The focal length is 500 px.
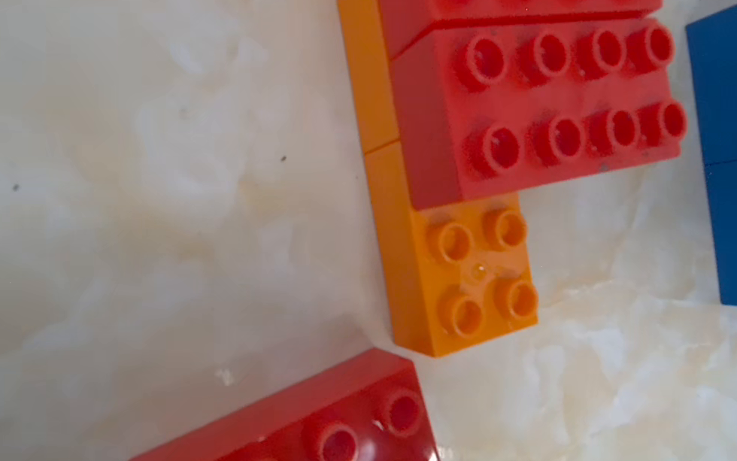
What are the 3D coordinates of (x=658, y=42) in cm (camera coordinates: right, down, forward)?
(6.5, -4.0, 12.1)

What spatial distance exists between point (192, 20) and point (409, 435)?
0.328 feet

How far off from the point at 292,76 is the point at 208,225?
0.040 m

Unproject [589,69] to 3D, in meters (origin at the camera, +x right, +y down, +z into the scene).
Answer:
(0.046, -0.032, 0.111)

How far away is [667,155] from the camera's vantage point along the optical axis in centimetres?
12.3

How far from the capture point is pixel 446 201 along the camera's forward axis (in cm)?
10.3

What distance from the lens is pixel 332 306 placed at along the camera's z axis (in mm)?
127

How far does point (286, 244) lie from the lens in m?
0.122

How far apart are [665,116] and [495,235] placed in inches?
1.82

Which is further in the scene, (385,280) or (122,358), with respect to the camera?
(385,280)

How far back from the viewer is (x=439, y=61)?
0.098m

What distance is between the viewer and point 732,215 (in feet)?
0.605

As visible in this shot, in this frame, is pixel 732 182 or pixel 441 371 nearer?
pixel 441 371

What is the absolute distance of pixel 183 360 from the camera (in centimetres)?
11.0

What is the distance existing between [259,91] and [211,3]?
2.1 cm

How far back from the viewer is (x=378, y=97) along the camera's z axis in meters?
0.120

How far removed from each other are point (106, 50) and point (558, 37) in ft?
0.309

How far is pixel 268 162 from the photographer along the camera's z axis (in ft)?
0.395

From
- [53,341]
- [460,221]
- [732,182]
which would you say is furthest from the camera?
[732,182]

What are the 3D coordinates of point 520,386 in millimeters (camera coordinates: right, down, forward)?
(43, 43, 152)

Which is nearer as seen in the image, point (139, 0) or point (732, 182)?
point (139, 0)

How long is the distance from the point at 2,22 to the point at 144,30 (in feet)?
0.089

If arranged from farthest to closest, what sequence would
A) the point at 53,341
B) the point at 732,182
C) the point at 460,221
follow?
1. the point at 732,182
2. the point at 460,221
3. the point at 53,341
